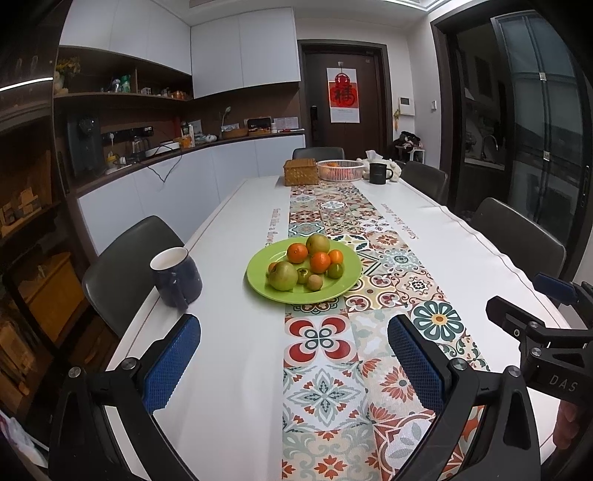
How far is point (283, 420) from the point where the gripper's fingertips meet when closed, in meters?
0.169

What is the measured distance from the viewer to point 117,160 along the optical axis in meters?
1.019

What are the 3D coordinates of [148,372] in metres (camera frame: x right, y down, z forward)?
(-0.052, 0.043, 0.061)

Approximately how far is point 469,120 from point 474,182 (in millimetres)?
947

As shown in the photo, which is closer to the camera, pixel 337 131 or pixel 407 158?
pixel 407 158

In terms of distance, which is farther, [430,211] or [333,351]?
[430,211]

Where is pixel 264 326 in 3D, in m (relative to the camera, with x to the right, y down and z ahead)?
(-0.044, 0.114, 0.332)

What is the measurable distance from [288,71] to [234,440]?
2.242 m

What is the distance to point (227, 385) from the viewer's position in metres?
0.244

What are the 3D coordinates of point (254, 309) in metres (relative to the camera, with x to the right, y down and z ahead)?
(-0.065, 0.096, 0.366)

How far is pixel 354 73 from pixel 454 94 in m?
1.131

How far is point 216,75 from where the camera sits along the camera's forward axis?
1520 millimetres

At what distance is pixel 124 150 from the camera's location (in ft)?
3.801

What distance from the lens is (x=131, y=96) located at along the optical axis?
971mm

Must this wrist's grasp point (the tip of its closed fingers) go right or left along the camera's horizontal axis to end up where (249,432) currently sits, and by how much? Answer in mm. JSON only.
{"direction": "left", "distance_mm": 48}

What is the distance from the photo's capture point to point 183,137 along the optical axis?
61.46 inches

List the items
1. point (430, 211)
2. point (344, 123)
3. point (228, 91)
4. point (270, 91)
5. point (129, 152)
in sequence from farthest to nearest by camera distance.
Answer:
point (344, 123) > point (270, 91) > point (228, 91) > point (129, 152) > point (430, 211)

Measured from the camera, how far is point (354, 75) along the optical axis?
1.883 metres

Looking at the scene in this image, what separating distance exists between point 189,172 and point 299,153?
807mm

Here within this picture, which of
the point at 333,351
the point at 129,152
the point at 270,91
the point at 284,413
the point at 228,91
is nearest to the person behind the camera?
the point at 284,413

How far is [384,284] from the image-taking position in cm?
39.2

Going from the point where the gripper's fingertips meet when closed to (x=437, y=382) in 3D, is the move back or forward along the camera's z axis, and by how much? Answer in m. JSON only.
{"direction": "back", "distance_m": 0.072}

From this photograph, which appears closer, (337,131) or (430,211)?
(430,211)

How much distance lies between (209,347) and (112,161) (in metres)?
1.409

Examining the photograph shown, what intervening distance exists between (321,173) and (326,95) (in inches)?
63.32

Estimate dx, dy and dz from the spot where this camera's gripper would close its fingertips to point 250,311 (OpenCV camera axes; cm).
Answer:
(-7.1, 6.4, 23.1)

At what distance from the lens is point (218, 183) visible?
2059mm
